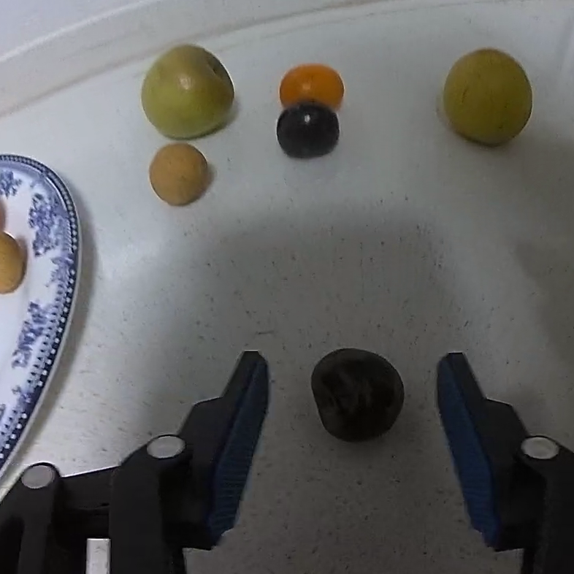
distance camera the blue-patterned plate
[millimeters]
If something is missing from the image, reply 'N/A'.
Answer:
About 158 mm.
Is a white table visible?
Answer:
Yes.
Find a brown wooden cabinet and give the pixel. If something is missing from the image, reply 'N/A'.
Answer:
N/A
